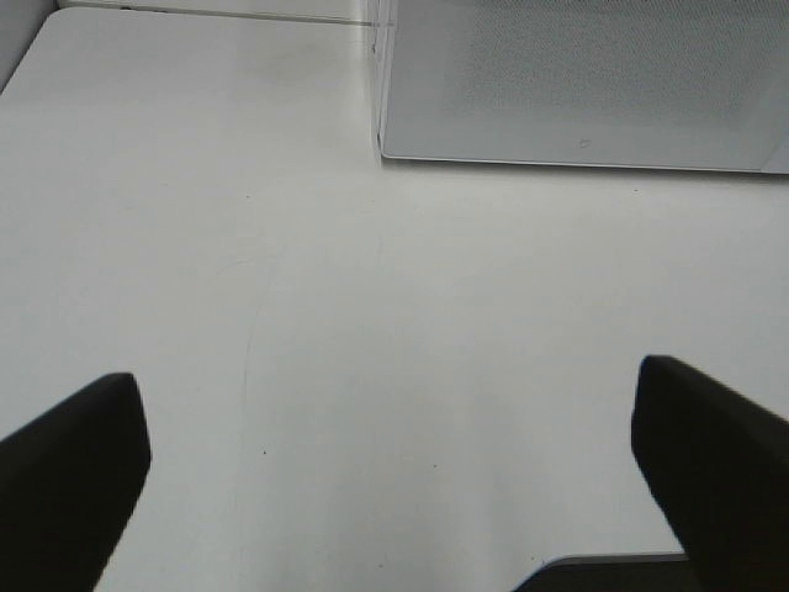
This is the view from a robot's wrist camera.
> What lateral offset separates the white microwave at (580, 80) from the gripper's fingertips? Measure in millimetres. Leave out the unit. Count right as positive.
156
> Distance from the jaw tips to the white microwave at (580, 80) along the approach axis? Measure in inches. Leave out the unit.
16.0
